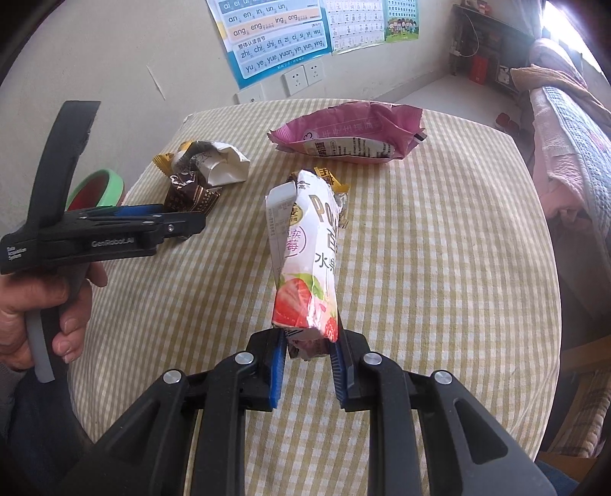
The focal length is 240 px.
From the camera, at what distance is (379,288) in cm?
15.6

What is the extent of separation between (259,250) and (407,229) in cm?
11.9

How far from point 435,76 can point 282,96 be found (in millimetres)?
1434

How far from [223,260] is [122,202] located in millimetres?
237

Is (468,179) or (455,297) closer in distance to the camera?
(455,297)

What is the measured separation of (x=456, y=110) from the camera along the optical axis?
3.180ft

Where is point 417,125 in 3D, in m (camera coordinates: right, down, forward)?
(0.100, -0.118, 0.168)

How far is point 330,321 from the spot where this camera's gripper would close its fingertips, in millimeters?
42

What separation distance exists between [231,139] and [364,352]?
0.299 meters

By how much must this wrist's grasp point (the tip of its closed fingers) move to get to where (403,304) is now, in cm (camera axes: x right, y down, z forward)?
(6.5, -0.4, 1.8)

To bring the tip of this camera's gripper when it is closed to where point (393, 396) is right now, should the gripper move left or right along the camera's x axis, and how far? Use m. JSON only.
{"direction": "right", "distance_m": 0.024}

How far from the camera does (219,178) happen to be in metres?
0.212

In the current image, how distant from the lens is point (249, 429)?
0.406ft

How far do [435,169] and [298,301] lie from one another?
0.658ft

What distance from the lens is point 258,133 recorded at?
0.269 meters

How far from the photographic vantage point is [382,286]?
6.13 inches

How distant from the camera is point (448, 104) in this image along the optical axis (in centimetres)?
100.5

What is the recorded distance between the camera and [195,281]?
0.182 m

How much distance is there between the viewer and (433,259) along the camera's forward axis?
156 mm

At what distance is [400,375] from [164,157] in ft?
0.978

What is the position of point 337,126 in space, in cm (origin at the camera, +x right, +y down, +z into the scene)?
(2.9, -11.9, 19.0)

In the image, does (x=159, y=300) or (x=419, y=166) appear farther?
(x=419, y=166)

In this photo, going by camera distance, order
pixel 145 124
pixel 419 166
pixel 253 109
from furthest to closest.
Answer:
pixel 145 124, pixel 253 109, pixel 419 166

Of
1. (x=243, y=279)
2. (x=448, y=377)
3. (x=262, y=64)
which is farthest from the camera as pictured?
(x=262, y=64)

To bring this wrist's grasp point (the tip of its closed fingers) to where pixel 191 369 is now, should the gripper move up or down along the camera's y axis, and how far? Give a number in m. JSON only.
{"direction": "down", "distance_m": 0.049}

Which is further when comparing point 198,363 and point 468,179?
point 468,179

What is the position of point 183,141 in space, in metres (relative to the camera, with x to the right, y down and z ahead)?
(-0.197, -0.186, 0.307)
